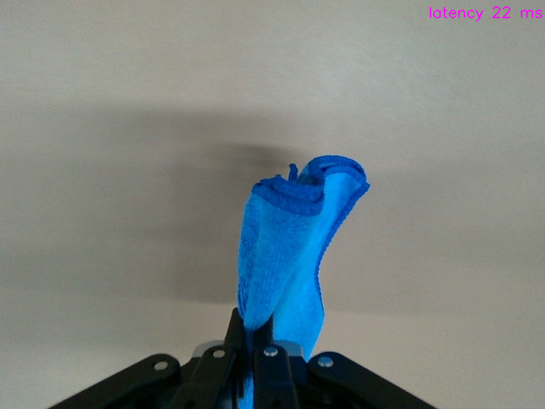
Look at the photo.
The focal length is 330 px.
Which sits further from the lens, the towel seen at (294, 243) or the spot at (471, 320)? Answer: spot at (471, 320)
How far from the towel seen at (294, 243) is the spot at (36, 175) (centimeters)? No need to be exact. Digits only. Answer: 30
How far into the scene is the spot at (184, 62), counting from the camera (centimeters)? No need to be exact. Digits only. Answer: 29
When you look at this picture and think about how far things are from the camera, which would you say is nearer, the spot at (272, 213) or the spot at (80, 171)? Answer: spot at (272, 213)
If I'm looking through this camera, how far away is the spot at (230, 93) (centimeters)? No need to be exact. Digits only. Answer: 29
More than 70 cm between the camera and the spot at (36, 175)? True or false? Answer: False.
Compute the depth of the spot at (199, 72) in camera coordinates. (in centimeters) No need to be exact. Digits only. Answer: 29
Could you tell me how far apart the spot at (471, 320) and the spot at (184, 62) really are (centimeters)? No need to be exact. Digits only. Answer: 39
